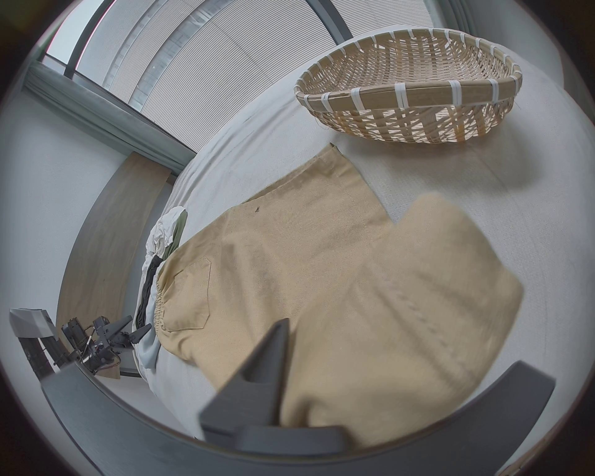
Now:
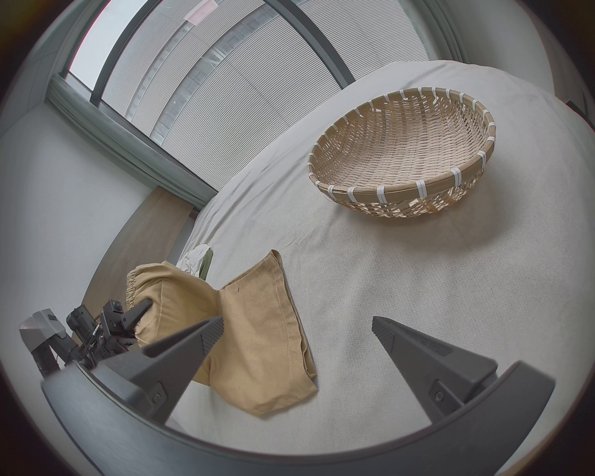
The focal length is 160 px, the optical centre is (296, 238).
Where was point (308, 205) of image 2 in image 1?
[294, 145]
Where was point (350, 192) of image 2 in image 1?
[354, 93]
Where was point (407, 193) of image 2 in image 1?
[437, 92]
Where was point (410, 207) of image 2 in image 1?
[436, 122]
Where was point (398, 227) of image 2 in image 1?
[413, 159]
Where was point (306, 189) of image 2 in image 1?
[292, 130]
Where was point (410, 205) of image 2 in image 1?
[437, 119]
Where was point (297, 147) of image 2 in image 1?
[284, 95]
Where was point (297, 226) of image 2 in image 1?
[280, 168]
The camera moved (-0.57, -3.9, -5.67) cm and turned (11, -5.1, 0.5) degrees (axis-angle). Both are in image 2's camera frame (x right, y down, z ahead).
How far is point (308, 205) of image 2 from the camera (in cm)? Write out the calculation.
In image 1: (294, 145)
Lens distortion: too large to triangulate
Estimated depth ≈ 33.4 cm
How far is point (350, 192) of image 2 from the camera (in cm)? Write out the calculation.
In image 1: (354, 93)
Lens distortion: too large to triangulate
Estimated depth ≈ 15.6 cm
